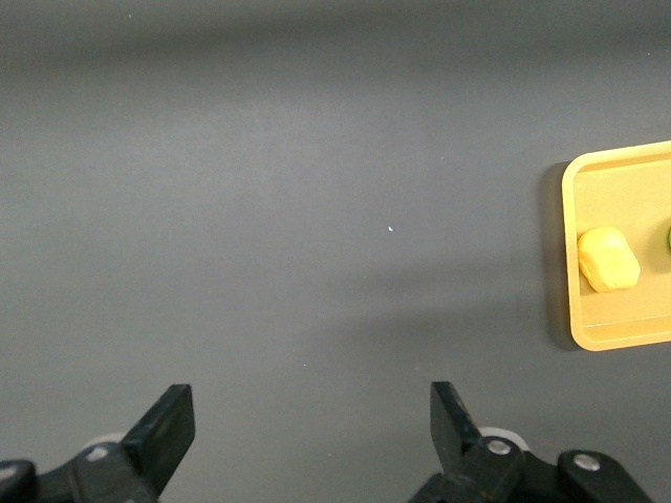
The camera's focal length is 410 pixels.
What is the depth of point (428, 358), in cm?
57.9
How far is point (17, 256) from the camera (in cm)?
55.6
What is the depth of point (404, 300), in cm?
56.6
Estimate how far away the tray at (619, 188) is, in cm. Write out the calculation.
Physical size ≈ 26.4 cm
Edge pixels: (616, 149), (616, 347)
Apparent size = 347 - 149 = 198 px
Distance from the camera = focal length · physical size / apparent size = 410 · 26.4 / 198 = 54.7 cm
